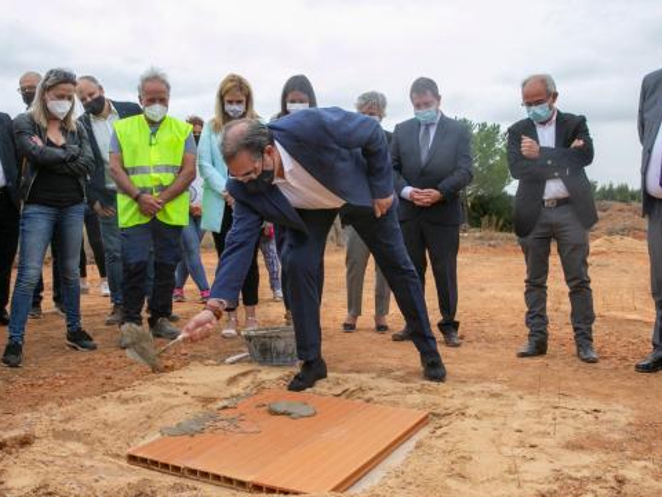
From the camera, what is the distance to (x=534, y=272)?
5.72 m

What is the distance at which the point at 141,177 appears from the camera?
585 centimetres

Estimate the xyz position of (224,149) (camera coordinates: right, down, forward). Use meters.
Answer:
(-0.56, -0.52, 4.01)

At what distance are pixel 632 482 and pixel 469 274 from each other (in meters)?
8.24

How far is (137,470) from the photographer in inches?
140

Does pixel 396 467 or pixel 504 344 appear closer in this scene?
pixel 396 467

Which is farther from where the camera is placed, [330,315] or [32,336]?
[330,315]

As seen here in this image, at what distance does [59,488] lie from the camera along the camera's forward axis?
320cm

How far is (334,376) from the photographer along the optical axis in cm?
504

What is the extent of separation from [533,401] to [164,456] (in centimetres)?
213

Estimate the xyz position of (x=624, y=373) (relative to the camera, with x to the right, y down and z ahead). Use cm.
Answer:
(198, 84, 520)

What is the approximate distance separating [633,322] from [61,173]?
533cm

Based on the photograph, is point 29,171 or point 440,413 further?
point 29,171

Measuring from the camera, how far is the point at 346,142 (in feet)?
14.6

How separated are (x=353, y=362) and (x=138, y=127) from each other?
243 centimetres

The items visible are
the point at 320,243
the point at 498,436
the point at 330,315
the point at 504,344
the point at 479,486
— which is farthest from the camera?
the point at 330,315

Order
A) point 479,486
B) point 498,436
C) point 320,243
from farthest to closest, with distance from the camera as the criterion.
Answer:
point 320,243
point 498,436
point 479,486

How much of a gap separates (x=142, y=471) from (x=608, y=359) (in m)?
3.62

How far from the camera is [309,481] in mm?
3294

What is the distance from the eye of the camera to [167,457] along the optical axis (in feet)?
11.8

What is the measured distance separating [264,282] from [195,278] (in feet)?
9.25

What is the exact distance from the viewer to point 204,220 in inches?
252

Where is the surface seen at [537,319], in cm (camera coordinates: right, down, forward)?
(155, 53, 575)
